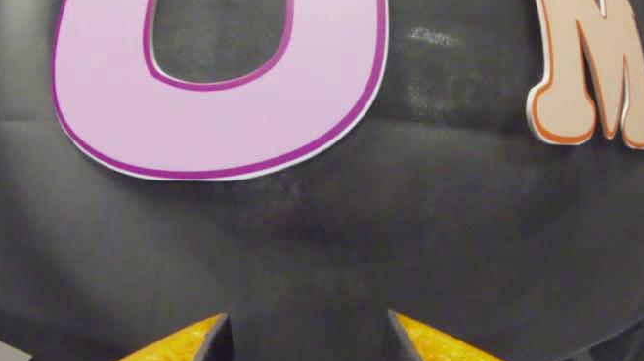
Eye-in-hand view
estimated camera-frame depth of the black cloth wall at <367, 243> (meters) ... 0.227
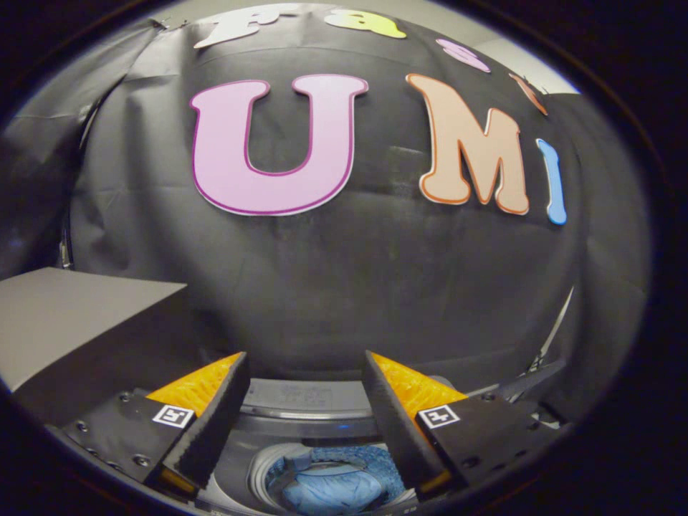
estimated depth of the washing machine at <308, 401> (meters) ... 0.279
